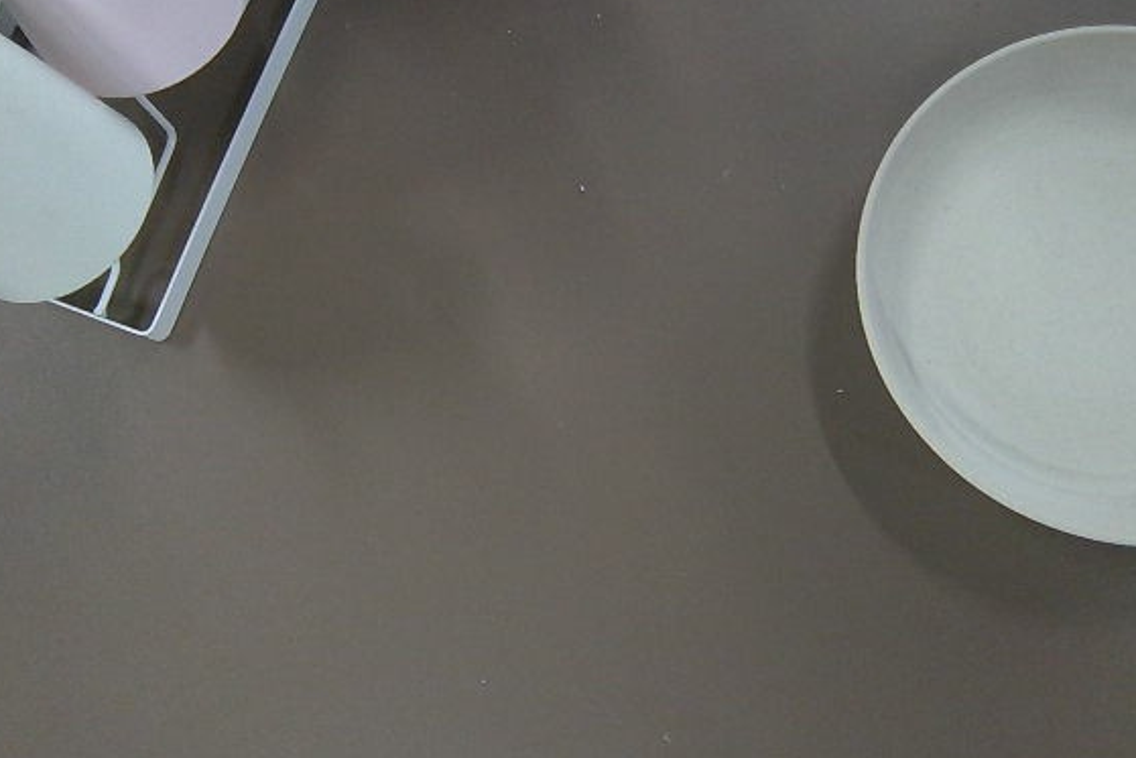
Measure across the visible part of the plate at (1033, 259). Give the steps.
Physical size ≈ 18.7 cm
Opposite edges: (1032, 39), (1032, 517)
Size in pixels = 517 − 39 = 478 px
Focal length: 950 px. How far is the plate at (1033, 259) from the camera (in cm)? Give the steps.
Distance from the camera = focal length × physical size / size in pixels = 950 × 18.7 / 478 = 37.2 cm
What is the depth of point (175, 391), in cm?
39.8
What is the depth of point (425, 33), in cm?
41.5
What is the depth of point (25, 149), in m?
0.279
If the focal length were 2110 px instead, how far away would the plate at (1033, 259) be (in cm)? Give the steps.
Distance from the camera = focal length × physical size / size in pixels = 2110 × 18.7 / 478 = 82.5 cm
